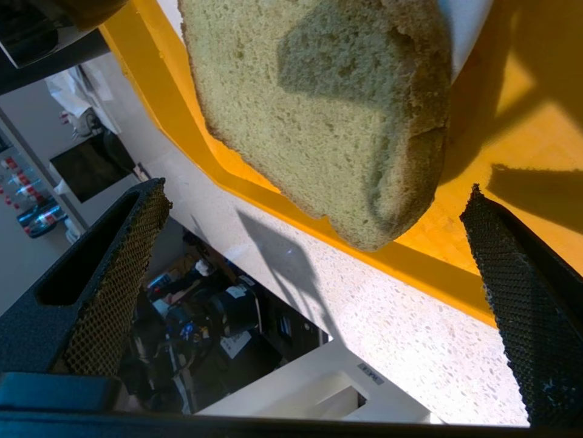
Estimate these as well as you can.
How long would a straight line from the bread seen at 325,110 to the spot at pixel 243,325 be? The segment joining the bread seen at 325,110 and the spot at pixel 243,325 has a length of 0.654 m.
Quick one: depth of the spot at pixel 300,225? The spot at pixel 300,225 sits 0.254 m from the camera.
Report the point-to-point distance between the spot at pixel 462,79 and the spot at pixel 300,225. The direct distance between the spot at pixel 462,79 and the spot at pixel 300,225 works out to 0.151 m.
